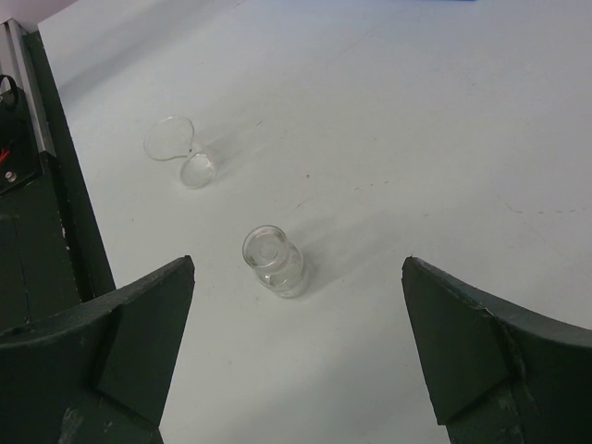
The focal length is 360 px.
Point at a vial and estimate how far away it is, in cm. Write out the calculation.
Location: (276, 261)
Opposite edges: (258, 278), (294, 246)
Size in the image = √((294 - 258)² + (278 - 246)²) = 48 px
Real size ≈ 4.1 cm
Depth = focal length × real size / size in the image = 360 × 4.1 / 48 = 30.7 cm
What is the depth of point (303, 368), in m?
0.33
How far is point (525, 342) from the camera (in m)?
0.07
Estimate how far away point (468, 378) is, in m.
0.09
